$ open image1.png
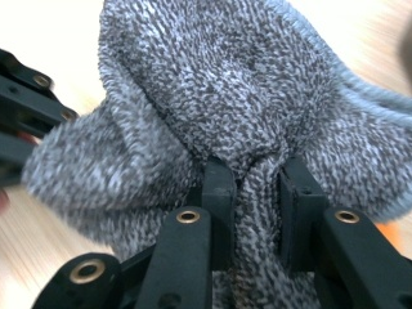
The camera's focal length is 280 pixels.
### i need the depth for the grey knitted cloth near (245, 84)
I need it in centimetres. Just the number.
9.0

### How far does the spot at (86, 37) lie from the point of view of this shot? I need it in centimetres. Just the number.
29.3

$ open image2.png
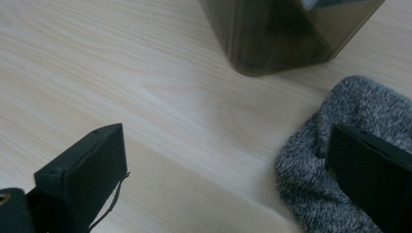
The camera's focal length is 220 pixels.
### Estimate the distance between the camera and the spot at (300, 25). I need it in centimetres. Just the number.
17.1

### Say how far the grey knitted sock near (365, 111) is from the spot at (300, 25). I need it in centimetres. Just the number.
8.2

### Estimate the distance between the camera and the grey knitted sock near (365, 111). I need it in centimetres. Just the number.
15.6

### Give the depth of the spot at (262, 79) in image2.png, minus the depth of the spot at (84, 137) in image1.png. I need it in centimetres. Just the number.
12.5

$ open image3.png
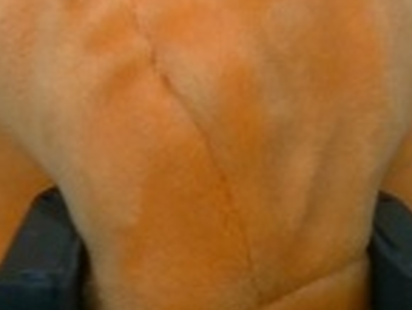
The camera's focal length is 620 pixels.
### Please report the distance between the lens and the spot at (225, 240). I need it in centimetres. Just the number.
7.8

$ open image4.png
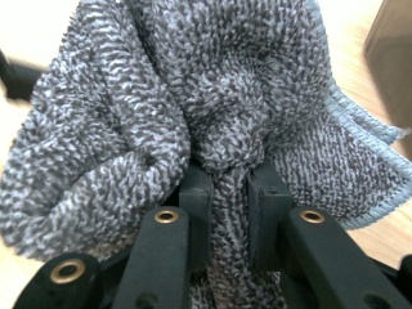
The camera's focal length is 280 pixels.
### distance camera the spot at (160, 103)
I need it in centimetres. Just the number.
7.9

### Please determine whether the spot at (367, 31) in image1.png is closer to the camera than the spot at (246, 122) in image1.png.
No.

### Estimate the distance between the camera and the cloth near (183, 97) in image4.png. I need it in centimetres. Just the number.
8.2

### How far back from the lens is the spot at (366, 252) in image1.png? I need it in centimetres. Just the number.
5.4

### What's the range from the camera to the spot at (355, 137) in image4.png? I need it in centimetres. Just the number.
11.4

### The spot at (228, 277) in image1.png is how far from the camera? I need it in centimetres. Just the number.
8.3

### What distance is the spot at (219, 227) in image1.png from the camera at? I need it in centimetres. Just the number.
7.5

